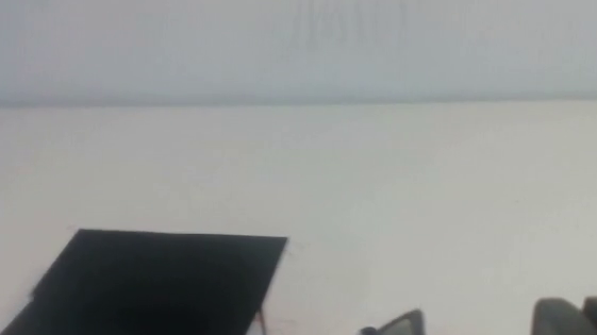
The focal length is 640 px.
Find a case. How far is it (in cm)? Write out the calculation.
Pixel: (148, 318)
Opposite edges: (24, 309), (265, 333)
Size in pixels = sqrt((265 - 24)^2 + (333 - 309)^2) = 242 px
Physical size: about 16.5 cm
Distance from the camera = focal length * physical size / size in pixels = 640 * 16.5 / 242 = 43.6 cm
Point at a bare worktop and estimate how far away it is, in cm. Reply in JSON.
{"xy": [480, 197], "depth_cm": 58.1}
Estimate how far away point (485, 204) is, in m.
0.571
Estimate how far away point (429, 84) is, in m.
0.736
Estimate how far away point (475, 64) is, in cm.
71.5
